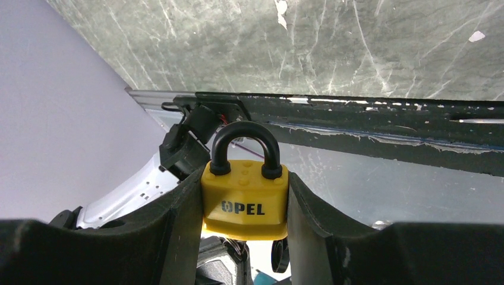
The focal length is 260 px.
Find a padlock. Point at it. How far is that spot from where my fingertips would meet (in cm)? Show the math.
Where the fingertips would meet: pixel (246, 173), depth ≈ 14.9 cm
Padlock: pixel (243, 184), depth ≈ 12.3 cm
Ahead = object depth - fingertip depth = 12.3 - 14.9 = -2.6 cm
Right of the fingertips ≈ 0.0 cm
Down from the fingertips ≈ 0.2 cm
Total distance = sqrt(ahead^2 + right^2 + down^2) = sqrt((-2.6)^2 + 0.0^2 + 0.2^2) = 2.6 cm
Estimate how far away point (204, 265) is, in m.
0.181
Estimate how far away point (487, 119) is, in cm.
26.0
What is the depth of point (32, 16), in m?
0.512
